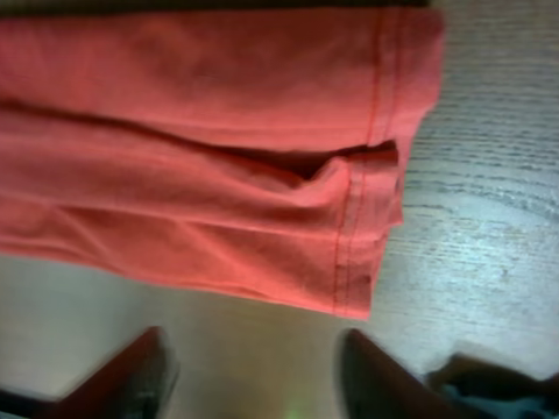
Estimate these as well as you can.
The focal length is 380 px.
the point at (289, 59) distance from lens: 13.8 centimeters
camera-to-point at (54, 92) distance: 16.3 centimeters
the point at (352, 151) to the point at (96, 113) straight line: 11.4 centimeters
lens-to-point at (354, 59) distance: 13.3 centimeters
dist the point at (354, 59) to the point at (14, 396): 52.6 centimeters
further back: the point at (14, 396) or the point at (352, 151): the point at (14, 396)
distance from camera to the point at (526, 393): 24.2 centimeters
